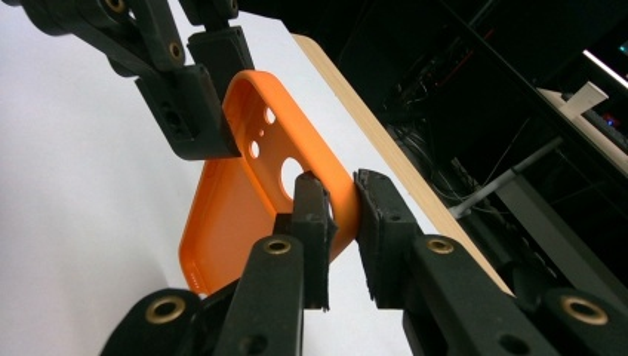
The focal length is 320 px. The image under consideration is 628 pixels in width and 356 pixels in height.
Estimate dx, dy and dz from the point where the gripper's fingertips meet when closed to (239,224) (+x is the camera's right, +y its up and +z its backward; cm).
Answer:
(-4.2, -1.5, -3.1)

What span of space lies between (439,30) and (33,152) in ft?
4.96

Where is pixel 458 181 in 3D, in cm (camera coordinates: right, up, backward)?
(88.1, -2.6, -195.0)

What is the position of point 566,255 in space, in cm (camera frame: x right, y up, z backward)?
(109.3, -33.9, -137.8)

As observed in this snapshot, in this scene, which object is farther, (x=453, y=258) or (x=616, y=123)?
(x=616, y=123)

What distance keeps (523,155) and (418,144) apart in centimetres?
56.9

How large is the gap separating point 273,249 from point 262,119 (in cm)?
5.8

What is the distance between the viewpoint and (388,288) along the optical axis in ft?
0.25

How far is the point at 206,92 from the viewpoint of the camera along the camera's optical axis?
0.11 metres

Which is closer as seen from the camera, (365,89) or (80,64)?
(80,64)

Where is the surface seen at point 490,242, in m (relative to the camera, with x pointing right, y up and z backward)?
(0.951, -0.348, -1.715)

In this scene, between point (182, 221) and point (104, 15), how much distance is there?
207mm

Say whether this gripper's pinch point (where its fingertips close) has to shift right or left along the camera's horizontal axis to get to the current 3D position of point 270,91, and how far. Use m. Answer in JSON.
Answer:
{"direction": "left", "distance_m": 0.022}

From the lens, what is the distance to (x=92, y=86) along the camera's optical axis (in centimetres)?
30.1

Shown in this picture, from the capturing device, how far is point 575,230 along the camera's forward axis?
4.774ft

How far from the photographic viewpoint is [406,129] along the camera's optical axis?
2023mm

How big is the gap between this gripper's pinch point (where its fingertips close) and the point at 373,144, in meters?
0.43

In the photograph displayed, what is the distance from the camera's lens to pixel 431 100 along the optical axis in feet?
6.48

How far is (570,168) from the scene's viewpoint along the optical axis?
1427 millimetres

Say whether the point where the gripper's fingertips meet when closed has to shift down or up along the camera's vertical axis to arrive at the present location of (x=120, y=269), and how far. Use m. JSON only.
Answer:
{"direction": "down", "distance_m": 0.056}

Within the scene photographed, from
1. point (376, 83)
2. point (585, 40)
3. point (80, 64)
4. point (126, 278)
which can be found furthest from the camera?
point (376, 83)

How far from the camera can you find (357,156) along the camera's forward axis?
17.63 inches

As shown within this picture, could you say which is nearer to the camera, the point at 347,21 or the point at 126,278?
the point at 126,278

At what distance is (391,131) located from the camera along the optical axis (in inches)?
76.58

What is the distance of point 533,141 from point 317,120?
1.50m

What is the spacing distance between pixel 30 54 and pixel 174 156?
15.7 cm

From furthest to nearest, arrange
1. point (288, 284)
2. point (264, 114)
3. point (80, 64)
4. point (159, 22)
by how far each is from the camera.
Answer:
point (80, 64) → point (264, 114) → point (159, 22) → point (288, 284)
